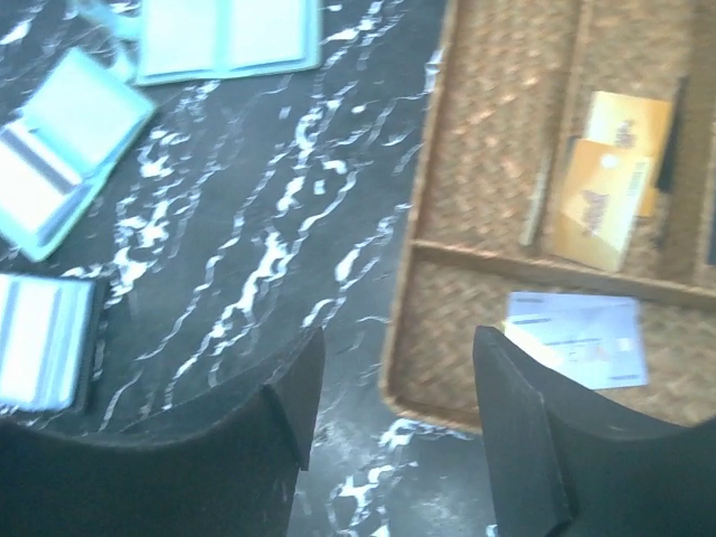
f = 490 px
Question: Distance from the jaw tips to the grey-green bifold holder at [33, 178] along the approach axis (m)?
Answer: Around 0.228 m forward.

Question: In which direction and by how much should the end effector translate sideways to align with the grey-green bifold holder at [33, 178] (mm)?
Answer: It comes to 293 mm to the left.

